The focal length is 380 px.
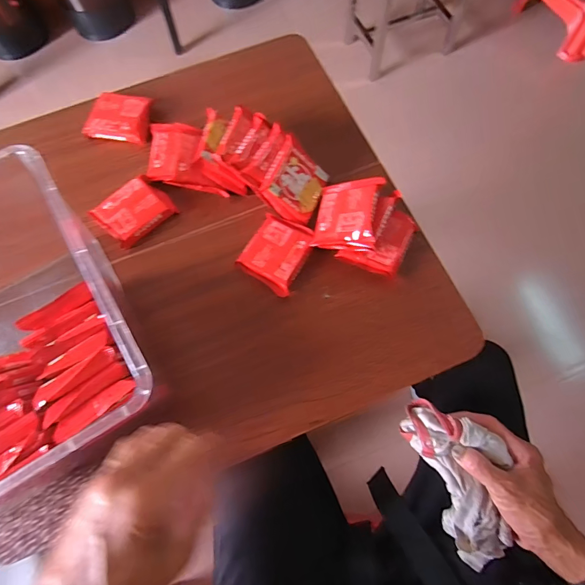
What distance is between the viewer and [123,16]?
4.598 feet

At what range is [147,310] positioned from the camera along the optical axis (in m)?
0.466

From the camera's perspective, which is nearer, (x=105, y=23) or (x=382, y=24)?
(x=382, y=24)

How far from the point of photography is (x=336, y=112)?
0.559 m

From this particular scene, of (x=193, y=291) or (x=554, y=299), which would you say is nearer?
(x=193, y=291)

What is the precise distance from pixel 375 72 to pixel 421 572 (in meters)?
1.366

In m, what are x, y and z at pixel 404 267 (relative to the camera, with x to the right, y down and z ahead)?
(0.139, -0.031, 0.469)

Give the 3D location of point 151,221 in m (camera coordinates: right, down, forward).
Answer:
(-0.183, -0.092, 0.499)

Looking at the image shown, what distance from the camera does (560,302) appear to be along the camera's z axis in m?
2.084

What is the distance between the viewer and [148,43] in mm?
1376

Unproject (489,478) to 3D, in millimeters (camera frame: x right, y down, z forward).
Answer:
(187, 177, 353)

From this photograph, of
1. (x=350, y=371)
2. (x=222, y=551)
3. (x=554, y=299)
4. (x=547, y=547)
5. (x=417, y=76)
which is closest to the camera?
(x=547, y=547)

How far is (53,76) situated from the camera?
4.682 ft

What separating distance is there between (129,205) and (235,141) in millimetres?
160

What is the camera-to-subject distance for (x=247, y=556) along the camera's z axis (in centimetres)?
38.9

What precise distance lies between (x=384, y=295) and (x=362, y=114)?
1.285 metres

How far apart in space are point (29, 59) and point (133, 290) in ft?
5.046

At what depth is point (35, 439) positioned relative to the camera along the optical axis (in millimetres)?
342

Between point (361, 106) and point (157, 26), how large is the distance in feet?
2.554

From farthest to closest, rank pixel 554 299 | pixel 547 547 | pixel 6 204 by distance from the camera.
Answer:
pixel 554 299 > pixel 6 204 > pixel 547 547

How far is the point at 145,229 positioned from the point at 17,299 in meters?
0.182

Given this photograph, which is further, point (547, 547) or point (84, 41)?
point (84, 41)

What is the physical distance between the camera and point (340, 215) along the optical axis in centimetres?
45.0
